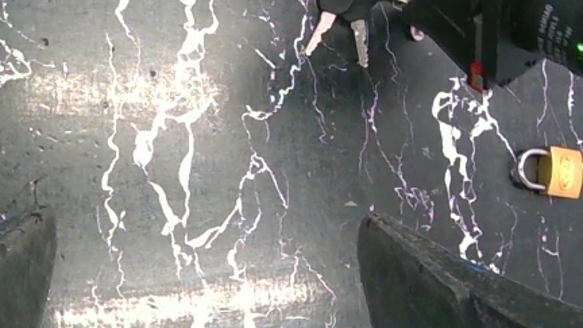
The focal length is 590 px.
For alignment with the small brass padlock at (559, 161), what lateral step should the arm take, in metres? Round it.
0.26 m right

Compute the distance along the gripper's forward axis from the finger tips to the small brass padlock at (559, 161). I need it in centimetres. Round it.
~19 cm

